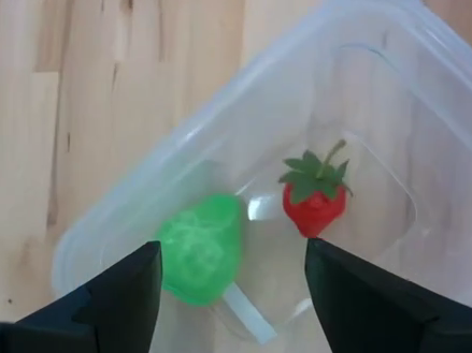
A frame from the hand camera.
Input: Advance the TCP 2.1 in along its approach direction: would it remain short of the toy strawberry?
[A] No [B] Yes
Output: B
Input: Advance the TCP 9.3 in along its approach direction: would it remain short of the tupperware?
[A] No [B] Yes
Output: A
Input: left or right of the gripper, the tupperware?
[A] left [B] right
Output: B
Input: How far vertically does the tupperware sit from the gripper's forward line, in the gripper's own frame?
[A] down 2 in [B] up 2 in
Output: B
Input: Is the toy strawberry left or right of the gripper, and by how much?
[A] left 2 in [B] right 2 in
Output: B
